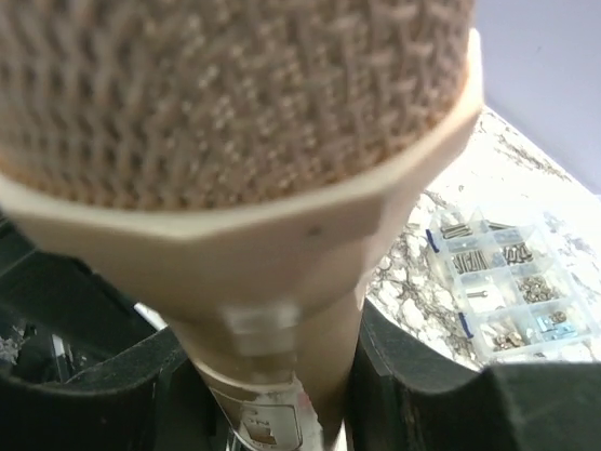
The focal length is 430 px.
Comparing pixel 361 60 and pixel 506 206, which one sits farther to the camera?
pixel 506 206

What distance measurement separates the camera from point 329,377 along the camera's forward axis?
0.088m

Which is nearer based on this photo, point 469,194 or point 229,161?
point 229,161

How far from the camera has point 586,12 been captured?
1.766ft

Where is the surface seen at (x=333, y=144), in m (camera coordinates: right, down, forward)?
(0.004, -0.009, 0.047)

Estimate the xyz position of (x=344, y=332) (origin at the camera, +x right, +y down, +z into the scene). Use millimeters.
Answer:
(8, 20, 79)

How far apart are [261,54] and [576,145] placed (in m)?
0.719

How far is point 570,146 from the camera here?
631mm

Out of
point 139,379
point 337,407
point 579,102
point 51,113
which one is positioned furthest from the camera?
point 579,102

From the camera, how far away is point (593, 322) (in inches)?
19.90

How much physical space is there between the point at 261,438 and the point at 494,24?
2.470 feet

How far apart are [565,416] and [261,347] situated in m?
0.048

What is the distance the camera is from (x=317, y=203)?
0.158 ft

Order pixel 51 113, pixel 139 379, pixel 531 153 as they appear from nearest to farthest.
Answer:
pixel 51 113 < pixel 139 379 < pixel 531 153

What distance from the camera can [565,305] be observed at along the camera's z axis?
1.698 feet

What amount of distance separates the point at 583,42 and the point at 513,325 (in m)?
0.382

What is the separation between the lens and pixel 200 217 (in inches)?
1.83

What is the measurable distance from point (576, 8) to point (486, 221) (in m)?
0.295

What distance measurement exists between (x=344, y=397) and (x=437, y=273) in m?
0.486

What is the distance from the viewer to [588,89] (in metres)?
0.573

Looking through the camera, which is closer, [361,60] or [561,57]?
[361,60]

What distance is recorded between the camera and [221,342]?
0.070 m

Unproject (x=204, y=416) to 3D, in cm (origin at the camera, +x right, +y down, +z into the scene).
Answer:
(-2.1, 4.2, 9.1)
